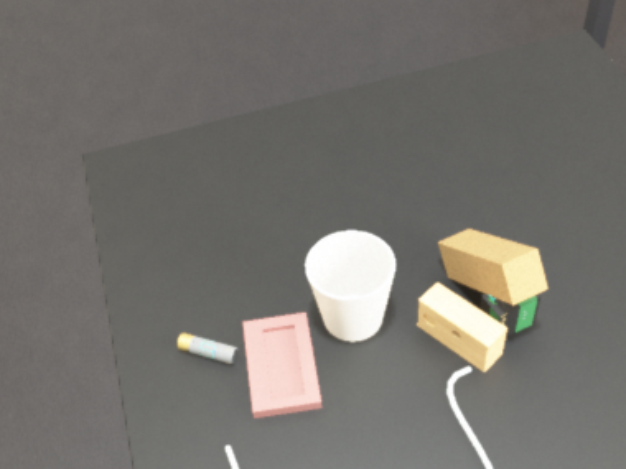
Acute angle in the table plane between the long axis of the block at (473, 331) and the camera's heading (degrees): 41°
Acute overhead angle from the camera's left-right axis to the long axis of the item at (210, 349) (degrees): 20°
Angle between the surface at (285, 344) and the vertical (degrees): 90°
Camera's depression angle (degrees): 48°
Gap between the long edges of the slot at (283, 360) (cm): 3.5 centimetres
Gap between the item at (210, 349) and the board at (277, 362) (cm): 0.9 centimetres
